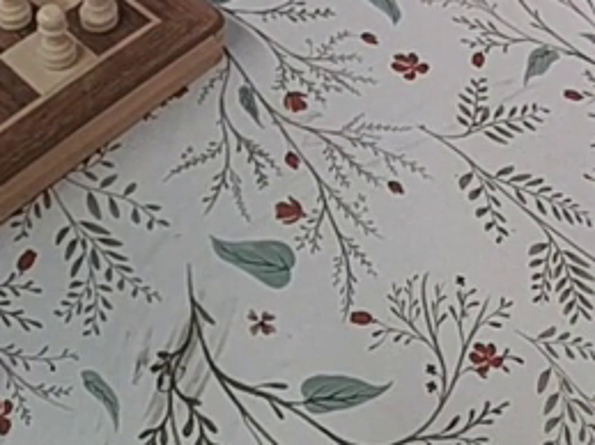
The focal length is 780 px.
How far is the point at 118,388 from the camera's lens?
26.8 cm

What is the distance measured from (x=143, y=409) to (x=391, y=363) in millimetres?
92

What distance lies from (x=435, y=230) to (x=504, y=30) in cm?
12.7

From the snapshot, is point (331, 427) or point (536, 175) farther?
point (536, 175)

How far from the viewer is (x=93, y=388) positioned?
26.7cm

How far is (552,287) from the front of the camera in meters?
0.311

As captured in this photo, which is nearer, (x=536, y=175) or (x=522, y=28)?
(x=536, y=175)

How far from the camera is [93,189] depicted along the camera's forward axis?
30.6 centimetres

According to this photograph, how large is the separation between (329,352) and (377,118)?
11.1cm

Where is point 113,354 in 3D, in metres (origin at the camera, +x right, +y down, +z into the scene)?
(-0.065, 0.048, 0.274)

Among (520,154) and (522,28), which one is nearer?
(520,154)

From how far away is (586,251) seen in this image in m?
0.322

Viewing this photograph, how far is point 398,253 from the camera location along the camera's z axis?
12.22 inches

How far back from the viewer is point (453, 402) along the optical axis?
0.926 feet

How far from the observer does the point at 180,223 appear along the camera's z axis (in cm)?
30.4

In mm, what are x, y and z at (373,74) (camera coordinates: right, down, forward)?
(35, -67, 354)

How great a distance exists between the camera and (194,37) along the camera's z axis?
1.053ft

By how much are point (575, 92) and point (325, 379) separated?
19.4 centimetres

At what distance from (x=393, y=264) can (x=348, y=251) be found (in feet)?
0.062

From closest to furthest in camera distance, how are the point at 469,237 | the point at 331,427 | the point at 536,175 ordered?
the point at 331,427 < the point at 469,237 < the point at 536,175

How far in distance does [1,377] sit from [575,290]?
228 mm

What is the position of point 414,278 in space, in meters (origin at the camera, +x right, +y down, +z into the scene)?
(0.046, 0.022, 0.306)

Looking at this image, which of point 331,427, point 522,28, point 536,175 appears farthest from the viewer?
point 522,28
